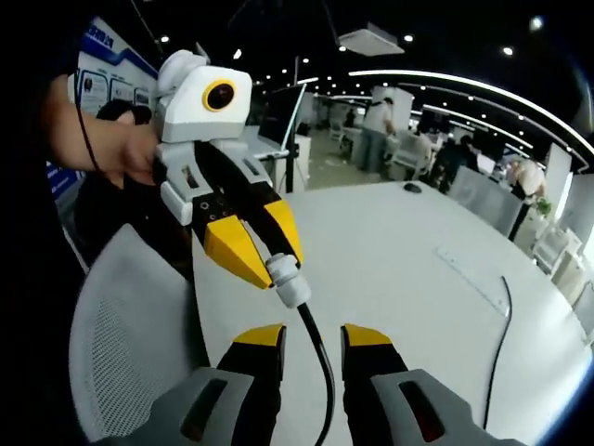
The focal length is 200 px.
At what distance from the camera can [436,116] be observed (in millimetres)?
2368

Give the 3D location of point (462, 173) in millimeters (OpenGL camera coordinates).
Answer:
(887, 326, -809)

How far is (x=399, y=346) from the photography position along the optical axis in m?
0.25

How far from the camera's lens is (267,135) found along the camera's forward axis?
0.69 meters

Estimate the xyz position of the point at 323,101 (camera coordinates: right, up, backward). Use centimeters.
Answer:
(54.1, 388.9, -497.2)

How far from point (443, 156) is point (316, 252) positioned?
248.0 cm

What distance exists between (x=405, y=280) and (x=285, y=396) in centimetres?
32.5

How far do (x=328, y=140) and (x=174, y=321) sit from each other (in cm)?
515.2

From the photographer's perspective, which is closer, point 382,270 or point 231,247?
point 231,247

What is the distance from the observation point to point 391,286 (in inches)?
14.18

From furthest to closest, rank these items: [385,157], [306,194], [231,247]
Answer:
[385,157] > [306,194] > [231,247]

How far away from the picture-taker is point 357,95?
4.67 m

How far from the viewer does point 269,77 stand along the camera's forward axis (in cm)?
413.8

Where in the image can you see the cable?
[320,358]

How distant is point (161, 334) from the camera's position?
0.660 feet

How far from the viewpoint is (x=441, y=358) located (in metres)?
0.22

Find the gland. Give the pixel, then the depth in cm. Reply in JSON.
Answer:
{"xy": [286, 276], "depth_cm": 11.1}

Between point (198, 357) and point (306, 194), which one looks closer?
point (198, 357)

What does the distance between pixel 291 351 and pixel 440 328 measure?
0.27 meters
